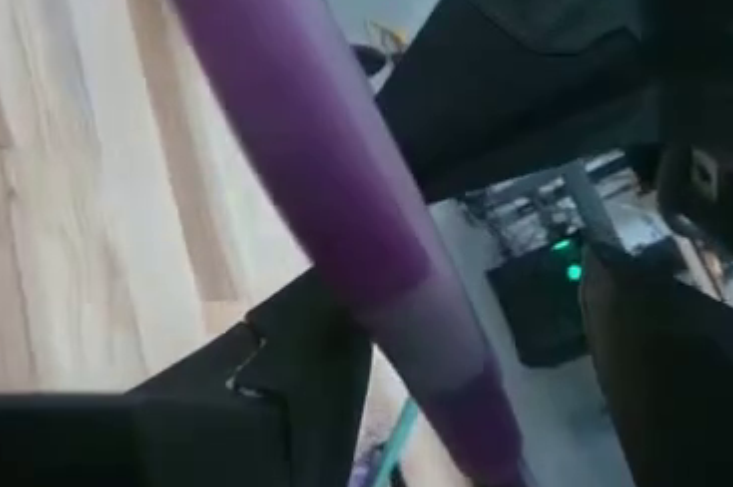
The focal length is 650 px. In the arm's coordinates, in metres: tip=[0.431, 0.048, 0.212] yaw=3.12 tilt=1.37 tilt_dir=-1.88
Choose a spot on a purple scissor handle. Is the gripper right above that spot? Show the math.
Purple scissor handle: at (290, 70)
Going straight down, the gripper lands: left of the picture
Offset right in the picture ≈ -0.056 m (measured parallel to the ground, though from here the point appears right of the landing spot)
Offset up in the picture ≈ -0.020 m
Picture right, in the arm's axes = (cos(yaw), sin(yaw)) = (cos(3.12), sin(3.12)) = (-1.000, 0.022)
Picture up, in the arm's axes = (-sin(yaw), cos(yaw)) = (-0.022, -1.000)
Move = offset right × picture right + offset up × picture up = -0.056 × (-1.000, 0.022) + (-0.020) × (-0.022, -1.000) = (0.056, 0.019) m
Target = tip + move = (0.431, 0.048) + (0.056, 0.019) = (0.487, 0.067) m
Length of the move = √(0.056² + 0.019²) = 0.059 m
Lined up (within 0.02 m)? 0.059 ≥ 0.02, so no
